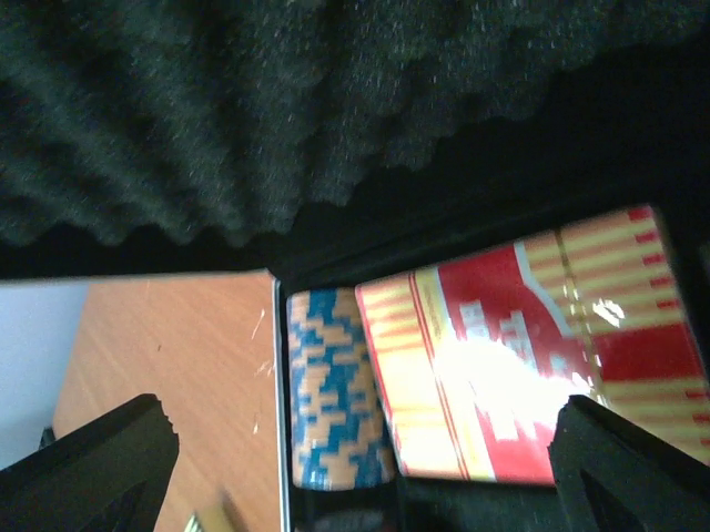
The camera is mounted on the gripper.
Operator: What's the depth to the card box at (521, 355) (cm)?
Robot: 11.6 centimetres
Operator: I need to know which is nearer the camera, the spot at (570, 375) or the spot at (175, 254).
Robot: The spot at (570, 375)
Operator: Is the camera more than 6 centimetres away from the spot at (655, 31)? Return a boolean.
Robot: True
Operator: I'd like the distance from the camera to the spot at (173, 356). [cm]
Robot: 32.9 centimetres
